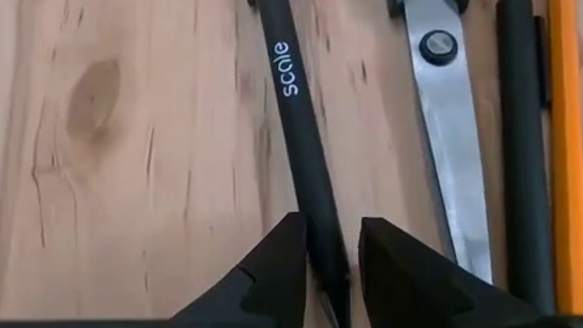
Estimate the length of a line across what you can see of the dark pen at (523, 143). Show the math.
True size ≈ 1.0 cm
Opposite edges: (503, 144), (543, 143)
Apparent size = √((543 − 503)² + (144 − 143)²) = 40 px
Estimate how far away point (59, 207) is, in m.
0.13
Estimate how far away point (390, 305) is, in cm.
7.9
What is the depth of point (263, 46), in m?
0.14
